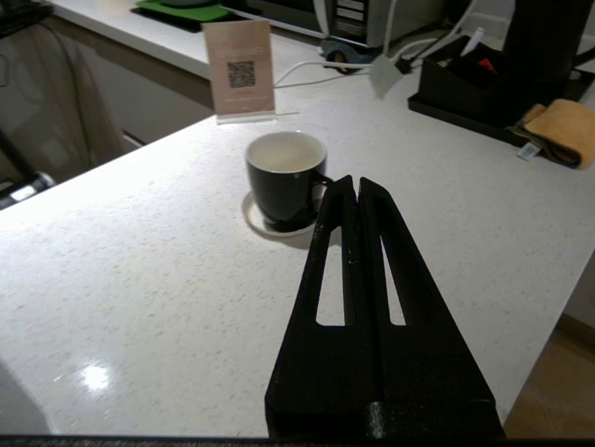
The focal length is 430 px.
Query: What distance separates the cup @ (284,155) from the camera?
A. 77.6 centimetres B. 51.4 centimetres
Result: B. 51.4 centimetres
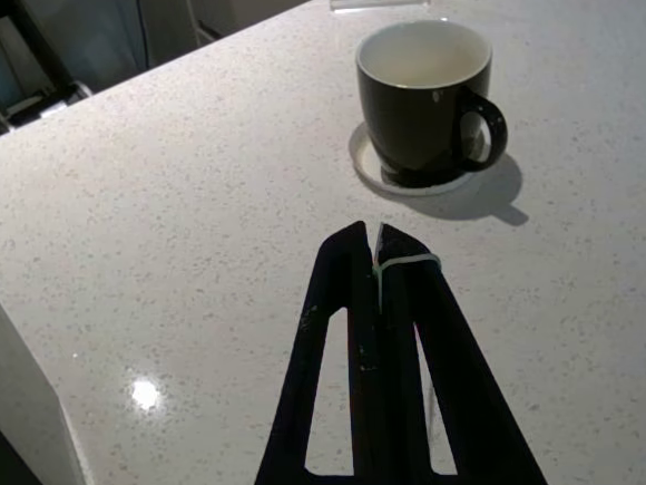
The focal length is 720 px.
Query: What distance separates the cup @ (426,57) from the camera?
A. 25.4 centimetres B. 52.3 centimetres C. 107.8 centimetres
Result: B. 52.3 centimetres
